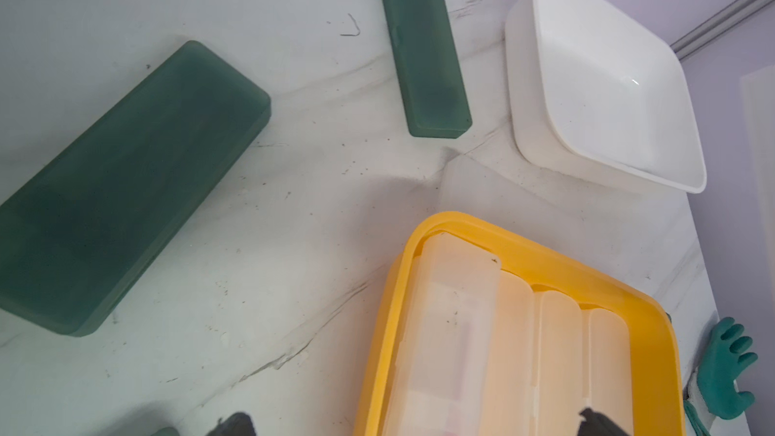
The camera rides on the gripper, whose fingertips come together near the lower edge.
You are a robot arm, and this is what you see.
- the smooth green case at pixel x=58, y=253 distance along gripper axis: 10.3 centimetres
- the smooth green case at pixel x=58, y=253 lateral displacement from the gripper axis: left 20.9 centimetres
